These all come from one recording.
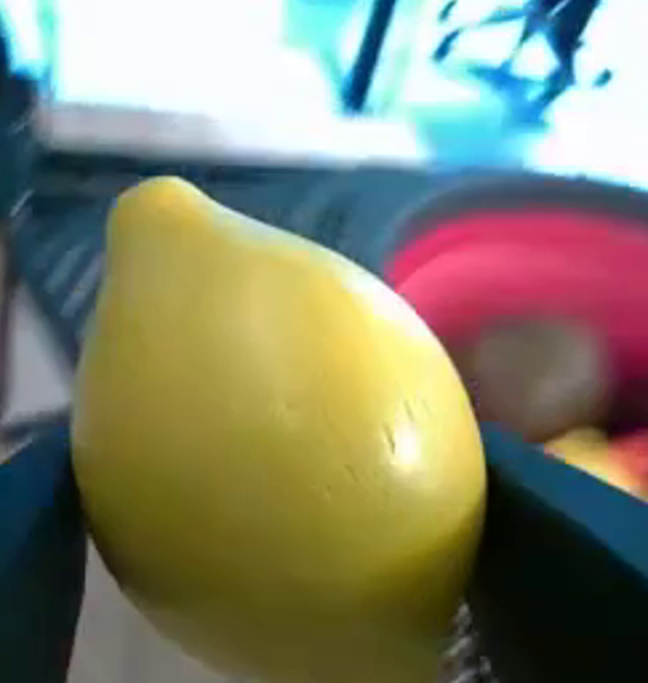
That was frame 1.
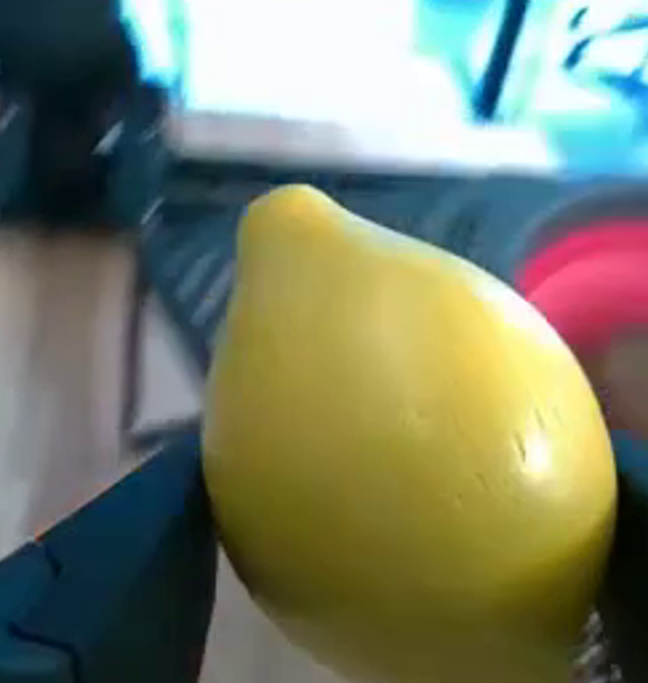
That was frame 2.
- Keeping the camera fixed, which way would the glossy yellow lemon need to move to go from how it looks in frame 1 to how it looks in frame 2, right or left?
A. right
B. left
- A
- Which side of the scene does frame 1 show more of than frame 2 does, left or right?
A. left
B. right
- B
